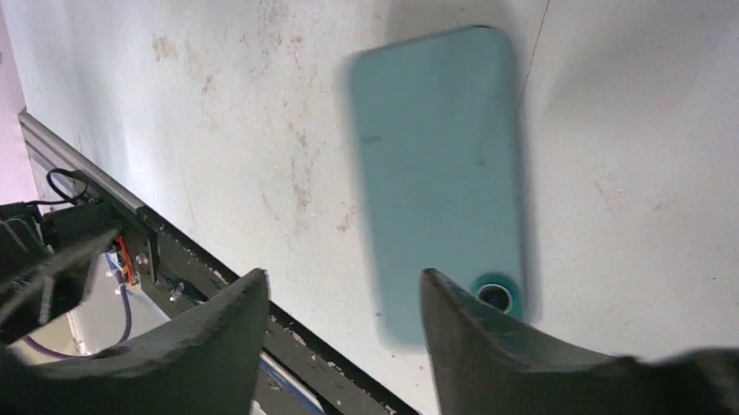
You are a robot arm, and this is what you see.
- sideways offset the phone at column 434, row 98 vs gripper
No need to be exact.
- Maybe 0.04 metres right.
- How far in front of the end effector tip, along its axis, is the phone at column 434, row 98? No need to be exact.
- Estimated 0.08 metres.
